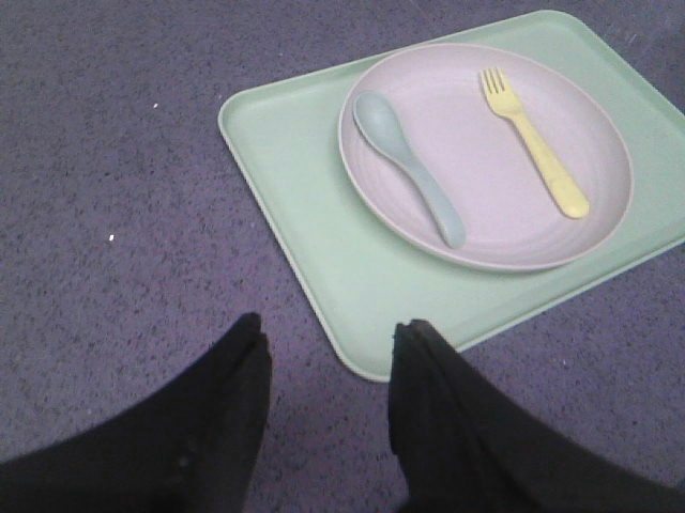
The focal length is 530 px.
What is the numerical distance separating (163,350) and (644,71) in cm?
50.2

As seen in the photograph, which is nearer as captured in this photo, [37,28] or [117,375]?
[117,375]

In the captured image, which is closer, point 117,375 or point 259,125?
point 117,375

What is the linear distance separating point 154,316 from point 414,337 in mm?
261

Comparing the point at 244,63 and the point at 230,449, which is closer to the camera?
the point at 230,449

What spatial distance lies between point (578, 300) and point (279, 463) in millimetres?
229

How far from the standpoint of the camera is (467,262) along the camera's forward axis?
0.352m

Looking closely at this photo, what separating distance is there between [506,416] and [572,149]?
0.417 m

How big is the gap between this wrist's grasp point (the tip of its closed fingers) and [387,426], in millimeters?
212

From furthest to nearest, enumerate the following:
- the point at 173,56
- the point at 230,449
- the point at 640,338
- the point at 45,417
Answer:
the point at 173,56, the point at 640,338, the point at 45,417, the point at 230,449

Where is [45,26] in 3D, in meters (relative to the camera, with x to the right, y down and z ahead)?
(-0.260, -0.183, 0.465)

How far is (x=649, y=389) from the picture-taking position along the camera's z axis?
342 mm

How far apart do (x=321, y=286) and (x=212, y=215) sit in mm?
96

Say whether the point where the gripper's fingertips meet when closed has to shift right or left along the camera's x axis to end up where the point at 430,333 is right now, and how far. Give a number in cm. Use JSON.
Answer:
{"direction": "right", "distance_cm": 1.8}

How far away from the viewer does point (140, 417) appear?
0.226 ft

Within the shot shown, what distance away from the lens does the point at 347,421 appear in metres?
0.311

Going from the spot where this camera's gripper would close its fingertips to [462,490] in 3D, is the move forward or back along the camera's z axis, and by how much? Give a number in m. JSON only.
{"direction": "back", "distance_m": 0.033}

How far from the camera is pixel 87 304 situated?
1.092 ft

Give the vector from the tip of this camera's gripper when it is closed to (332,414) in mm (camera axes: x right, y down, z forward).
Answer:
(-6, 73, 196)

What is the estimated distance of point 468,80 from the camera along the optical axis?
1.561 ft

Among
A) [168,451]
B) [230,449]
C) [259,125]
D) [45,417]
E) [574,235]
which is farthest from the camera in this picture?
[259,125]

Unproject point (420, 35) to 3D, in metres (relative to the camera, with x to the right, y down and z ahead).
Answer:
(0.074, -0.192, 0.511)

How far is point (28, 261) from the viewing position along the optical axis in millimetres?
344

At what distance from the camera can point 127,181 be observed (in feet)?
1.266

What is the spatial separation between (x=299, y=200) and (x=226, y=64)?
159 mm

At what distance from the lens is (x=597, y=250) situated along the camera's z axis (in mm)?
394

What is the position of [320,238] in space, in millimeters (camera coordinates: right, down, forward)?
(-16, 3, 374)
